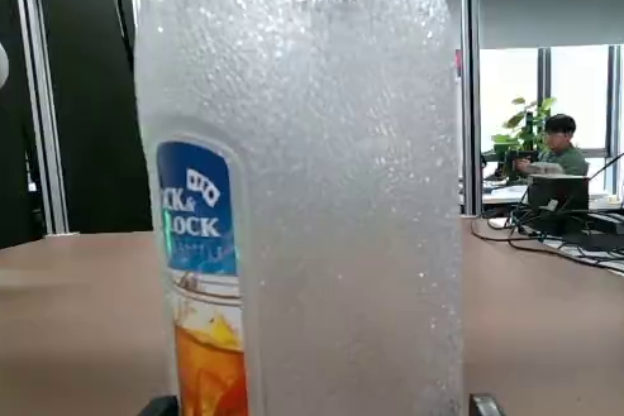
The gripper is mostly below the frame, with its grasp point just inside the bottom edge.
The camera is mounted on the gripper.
How far apart are the fingertips and the bottle at x=294, y=67? -> Something like 0.102 metres.
